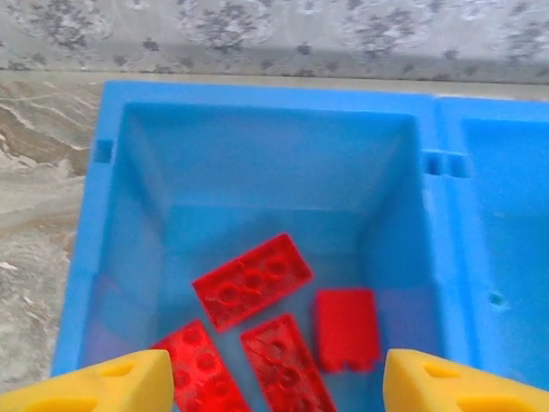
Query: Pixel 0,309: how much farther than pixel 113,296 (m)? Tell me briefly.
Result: 0.079 m, approximately.
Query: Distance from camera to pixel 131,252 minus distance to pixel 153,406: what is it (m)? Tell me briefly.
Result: The gap is 0.127 m.
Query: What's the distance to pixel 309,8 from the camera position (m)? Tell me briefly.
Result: I'd say 0.299 m.
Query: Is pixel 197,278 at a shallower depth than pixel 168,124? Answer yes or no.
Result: no
